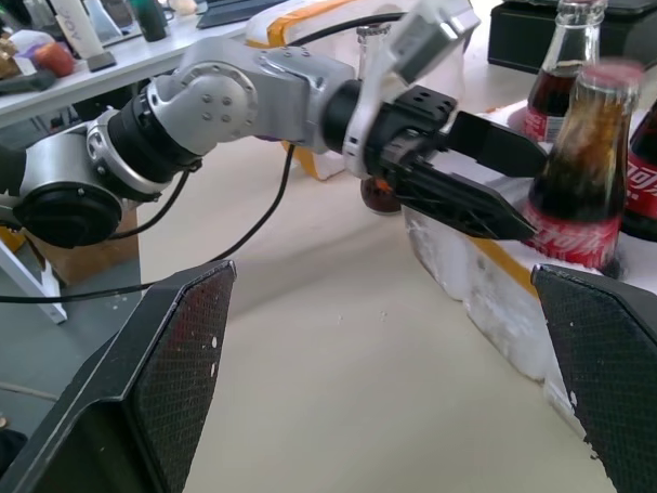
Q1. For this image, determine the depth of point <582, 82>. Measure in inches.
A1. 7.7 inches

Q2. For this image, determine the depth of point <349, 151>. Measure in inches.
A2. 10.3 inches

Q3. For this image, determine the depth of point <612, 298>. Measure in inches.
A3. 3.0 inches

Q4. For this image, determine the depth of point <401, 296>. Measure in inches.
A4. 13.9 inches

